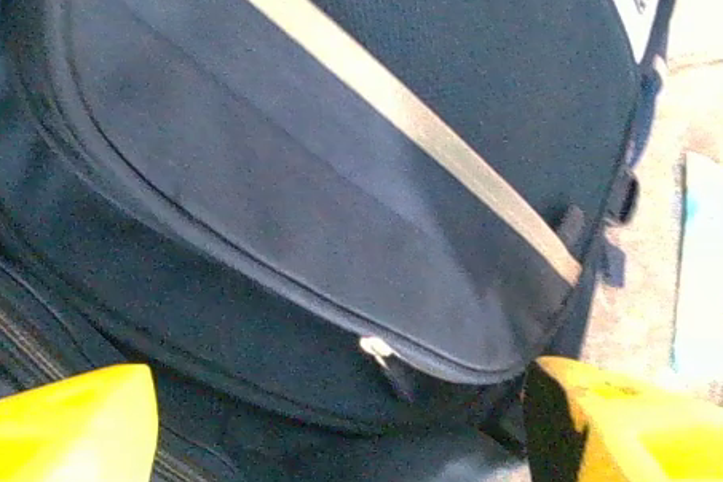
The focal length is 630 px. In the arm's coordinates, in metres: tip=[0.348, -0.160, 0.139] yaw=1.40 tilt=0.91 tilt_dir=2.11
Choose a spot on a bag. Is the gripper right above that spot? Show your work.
Bag: at (238, 86)
Going straight down, the gripper lands at: (106, 329)
Offset right in the image ≈ 0.018 m
Offset up in the image ≈ 0.058 m
Image right, in the arm's axes = (cos(yaw), sin(yaw)) = (cos(1.40), sin(1.40)) = (0.170, 0.985)
Image up, in the arm's axes = (-sin(yaw), cos(yaw)) = (-0.985, 0.170)
Move = offset right × image right + offset up × image up = 0.018 × (0.170, 0.985) + 0.058 × (-0.985, 0.170) = (-0.054, 0.028) m
Target = tip + move = (0.348, -0.160) + (-0.054, 0.028) = (0.294, -0.132) m
Distance to move = √((-0.054)² + 0.028²) = 0.061 m
Lined up (within 0.02 m)? 0.061 ≥ 0.02, so no
